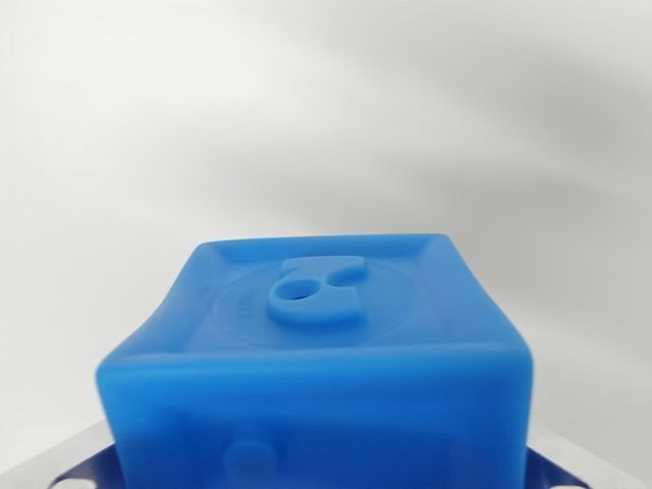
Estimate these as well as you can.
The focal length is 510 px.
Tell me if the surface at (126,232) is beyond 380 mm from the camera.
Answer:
no
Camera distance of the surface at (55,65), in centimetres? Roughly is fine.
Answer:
23 cm
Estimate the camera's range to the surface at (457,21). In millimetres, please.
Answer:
226 mm
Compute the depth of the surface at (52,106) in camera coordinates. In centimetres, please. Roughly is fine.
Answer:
24 cm
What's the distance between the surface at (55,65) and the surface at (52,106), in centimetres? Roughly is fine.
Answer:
2 cm
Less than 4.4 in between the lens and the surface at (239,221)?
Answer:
no
